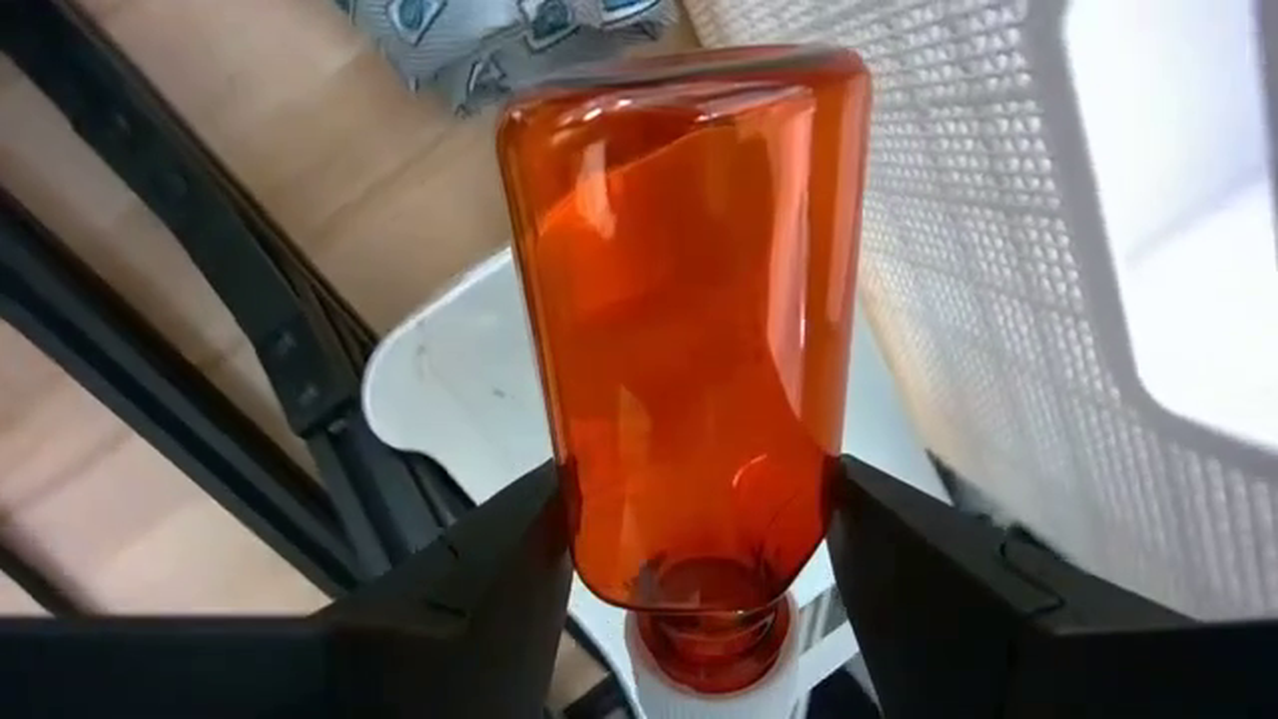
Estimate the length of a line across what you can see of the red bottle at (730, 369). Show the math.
Actual size ≈ 4.1 cm
Opposite edges: (542, 369), (847, 369)
Apparent size = 847 - 542 = 305 px
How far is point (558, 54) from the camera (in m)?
0.182
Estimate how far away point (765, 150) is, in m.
0.072
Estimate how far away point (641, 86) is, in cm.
7.0
